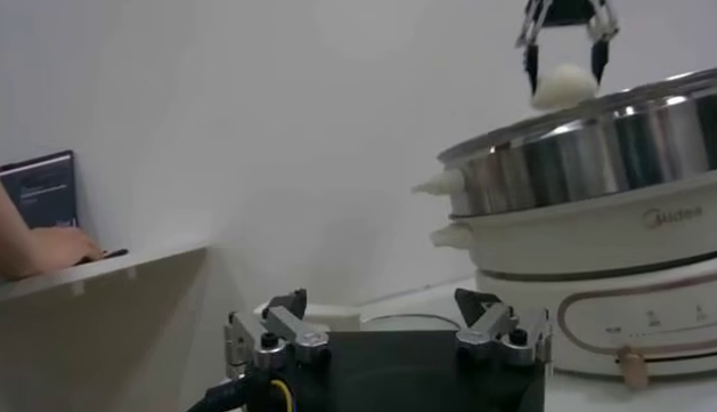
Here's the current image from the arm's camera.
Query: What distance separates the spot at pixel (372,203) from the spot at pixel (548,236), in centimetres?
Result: It's about 46.1 centimetres.
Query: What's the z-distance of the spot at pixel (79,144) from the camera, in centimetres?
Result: 76.4 centimetres, roughly.
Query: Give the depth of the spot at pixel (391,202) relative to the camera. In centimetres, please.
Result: Its depth is about 75.0 centimetres.
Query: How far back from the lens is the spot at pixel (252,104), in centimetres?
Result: Estimated at 75.0 centimetres.
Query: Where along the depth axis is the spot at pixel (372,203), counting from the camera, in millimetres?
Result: The spot at pixel (372,203) sits about 751 millimetres away.
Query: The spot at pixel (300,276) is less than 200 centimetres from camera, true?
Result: Yes
